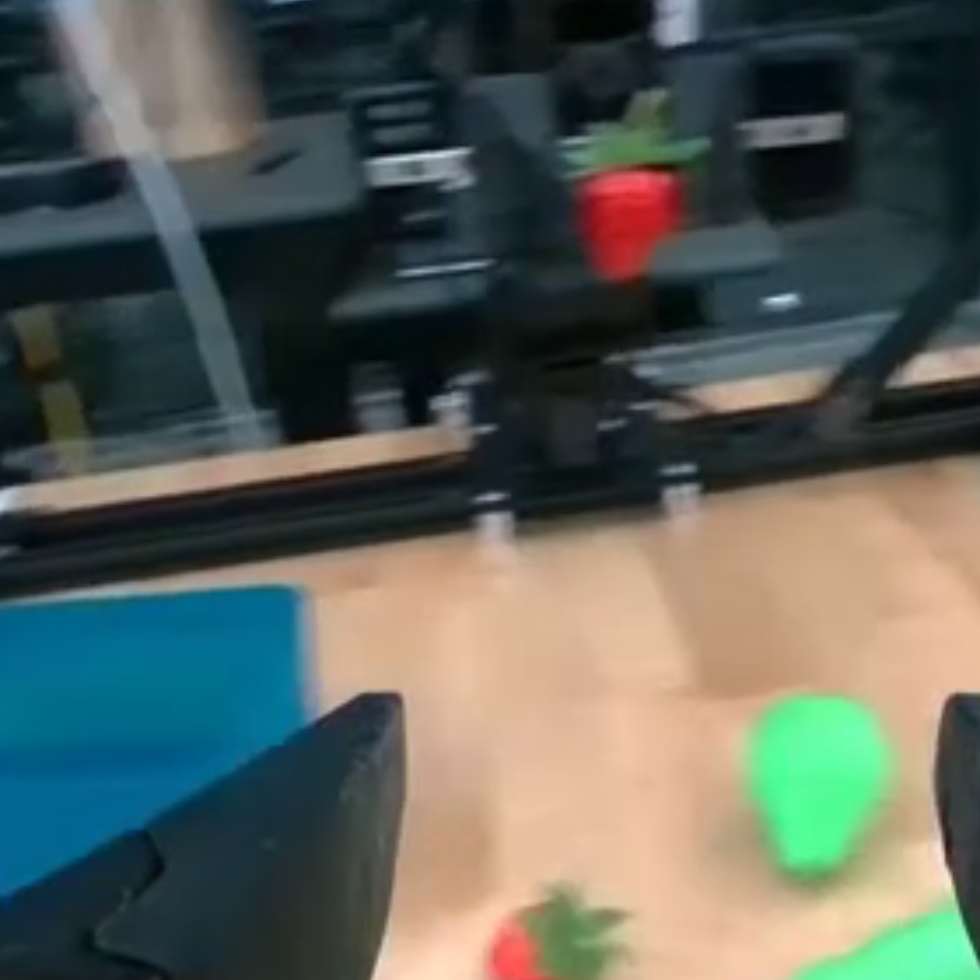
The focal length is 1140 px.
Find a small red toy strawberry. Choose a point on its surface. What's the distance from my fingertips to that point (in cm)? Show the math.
Where the fingertips would meet: pixel (679, 745), depth ≈ 11.0 cm
Small red toy strawberry: pixel (551, 953), depth ≈ 33.4 cm
Ahead = object depth − fingertip depth = 33.4 − 11.0 = 22.4 cm
Right of the fingertips ≈ -1.7 cm
Down from the fingertips ≈ 10.1 cm
Total distance = √(ahead² + right² + down²) = √(22.4² + (-1.7)² + 10.1²) = 24.6 cm
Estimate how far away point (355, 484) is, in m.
0.693
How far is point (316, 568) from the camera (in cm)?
62.9
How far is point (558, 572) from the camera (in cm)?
59.6
